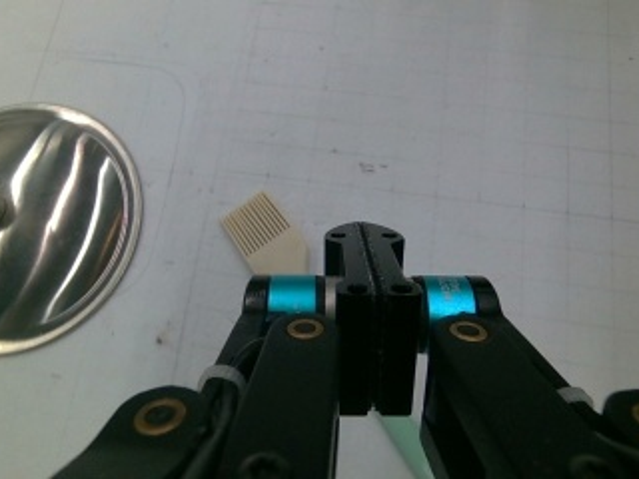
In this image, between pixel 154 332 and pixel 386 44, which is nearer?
pixel 154 332

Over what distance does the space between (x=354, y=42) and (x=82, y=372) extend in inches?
9.55

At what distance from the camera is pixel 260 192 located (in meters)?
0.243

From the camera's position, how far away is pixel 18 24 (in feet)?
0.912

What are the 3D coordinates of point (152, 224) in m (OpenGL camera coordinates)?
(-0.093, 0.008, -0.242)

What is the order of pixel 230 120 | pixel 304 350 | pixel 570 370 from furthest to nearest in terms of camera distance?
pixel 230 120 > pixel 570 370 > pixel 304 350

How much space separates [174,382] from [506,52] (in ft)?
0.874

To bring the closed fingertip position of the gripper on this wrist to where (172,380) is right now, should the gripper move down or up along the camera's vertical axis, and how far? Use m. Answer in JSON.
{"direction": "down", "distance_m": 0.065}

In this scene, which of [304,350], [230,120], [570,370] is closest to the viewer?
[304,350]

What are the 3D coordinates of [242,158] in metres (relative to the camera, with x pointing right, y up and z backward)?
(-0.044, 0.047, -0.250)

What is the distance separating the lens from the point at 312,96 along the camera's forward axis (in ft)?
0.846

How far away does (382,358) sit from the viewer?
75mm

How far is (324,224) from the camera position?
23.9 centimetres

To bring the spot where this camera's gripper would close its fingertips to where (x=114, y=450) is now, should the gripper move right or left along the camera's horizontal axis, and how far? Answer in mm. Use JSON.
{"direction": "left", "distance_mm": 33}

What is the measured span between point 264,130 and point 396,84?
83 millimetres

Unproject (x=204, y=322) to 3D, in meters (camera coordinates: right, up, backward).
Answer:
(-0.061, -0.044, -0.228)

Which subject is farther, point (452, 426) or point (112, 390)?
point (112, 390)

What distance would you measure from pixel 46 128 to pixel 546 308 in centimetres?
29.7

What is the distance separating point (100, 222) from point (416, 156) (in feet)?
0.588

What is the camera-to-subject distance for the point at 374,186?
0.798 ft

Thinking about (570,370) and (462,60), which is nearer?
(570,370)

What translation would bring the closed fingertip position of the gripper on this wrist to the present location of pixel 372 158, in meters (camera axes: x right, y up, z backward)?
(0.021, 0.053, -0.134)

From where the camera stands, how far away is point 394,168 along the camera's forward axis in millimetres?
245

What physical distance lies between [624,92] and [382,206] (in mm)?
159

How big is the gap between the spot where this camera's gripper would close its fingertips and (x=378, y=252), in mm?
29

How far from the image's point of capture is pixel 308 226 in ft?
0.784

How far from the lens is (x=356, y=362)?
7.6 centimetres
